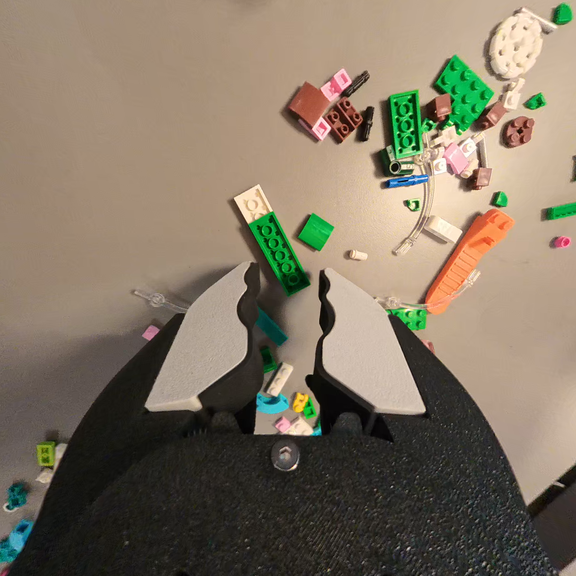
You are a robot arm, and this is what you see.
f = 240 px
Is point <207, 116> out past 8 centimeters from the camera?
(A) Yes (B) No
A
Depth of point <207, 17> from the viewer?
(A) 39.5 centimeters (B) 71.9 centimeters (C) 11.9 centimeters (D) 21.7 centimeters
C
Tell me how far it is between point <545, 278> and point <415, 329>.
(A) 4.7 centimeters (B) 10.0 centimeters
B
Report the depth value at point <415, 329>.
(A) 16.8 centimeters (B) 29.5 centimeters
A
